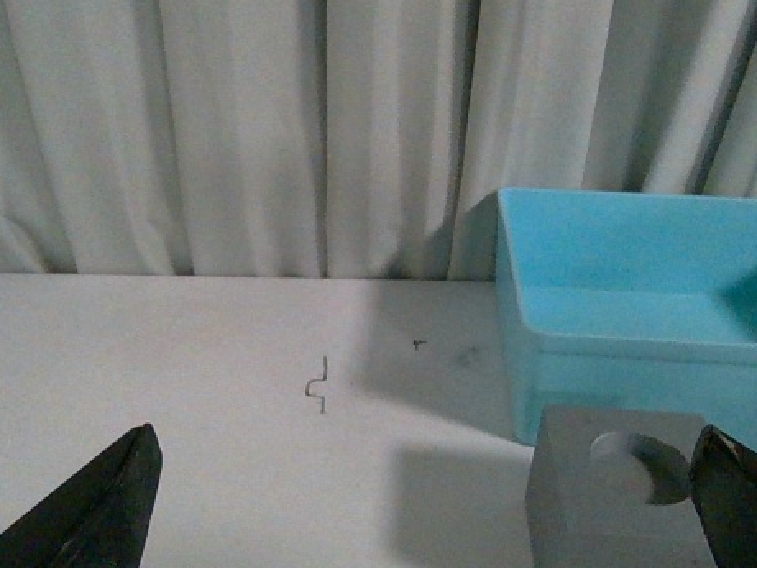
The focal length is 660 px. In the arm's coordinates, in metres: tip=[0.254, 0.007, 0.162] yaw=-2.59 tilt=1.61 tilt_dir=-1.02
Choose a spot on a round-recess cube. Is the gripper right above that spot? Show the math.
Round-recess cube: at (616, 540)
Where the gripper would land: below the image
Error right in the image ≈ 0.119 m
Error up in the image ≈ 0.135 m
Image right, in the arm's axes = (cos(yaw), sin(yaw)) = (cos(-2.59), sin(-2.59)) = (-0.852, -0.524)
Image up, in the arm's axes = (-sin(yaw), cos(yaw)) = (0.524, -0.852)
Move = error right * image right + error up * image up = 0.119 * (-0.852, -0.524) + 0.135 * (0.524, -0.852) = (-0.031, -0.177) m
Goal = tip + move = (0.254, 0.007) + (-0.031, -0.177) = (0.223, -0.170) m
Length of the move = sqrt((-0.031)^2 + (-0.177)^2) = 0.180 m
Lined up (within 0.02 m)? 0.180 >= 0.02, so no
